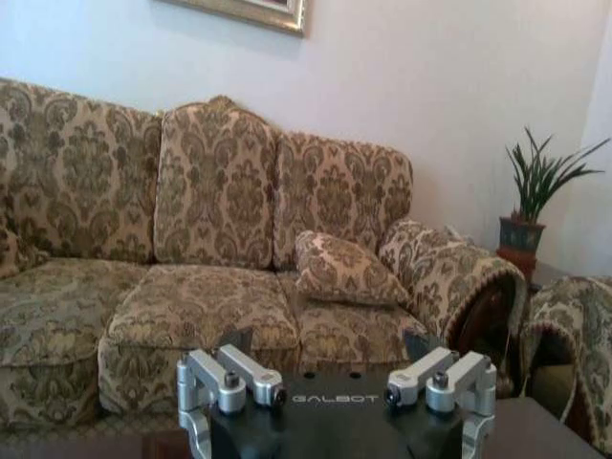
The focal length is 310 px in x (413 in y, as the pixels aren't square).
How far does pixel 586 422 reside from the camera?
0.93m

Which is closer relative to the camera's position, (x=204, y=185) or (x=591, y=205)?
(x=204, y=185)

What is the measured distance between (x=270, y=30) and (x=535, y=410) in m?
1.68

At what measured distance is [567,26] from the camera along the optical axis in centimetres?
215.2

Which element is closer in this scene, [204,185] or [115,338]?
[115,338]

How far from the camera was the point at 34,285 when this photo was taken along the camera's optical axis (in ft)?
3.25

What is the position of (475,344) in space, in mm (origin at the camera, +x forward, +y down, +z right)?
(1157, 312, 626)

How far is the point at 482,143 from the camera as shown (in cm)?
209.5

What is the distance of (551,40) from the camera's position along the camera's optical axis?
2.13 metres

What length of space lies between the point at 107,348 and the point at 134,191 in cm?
68.0

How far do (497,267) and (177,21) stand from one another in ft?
5.51

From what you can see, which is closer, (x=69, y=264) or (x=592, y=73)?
(x=69, y=264)

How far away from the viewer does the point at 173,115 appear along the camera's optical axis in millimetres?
1406

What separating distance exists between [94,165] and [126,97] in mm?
398

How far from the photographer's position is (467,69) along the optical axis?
78.63 inches

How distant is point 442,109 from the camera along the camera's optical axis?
199.0 centimetres

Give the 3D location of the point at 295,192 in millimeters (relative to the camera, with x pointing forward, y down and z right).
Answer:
(1510, -150, -66)

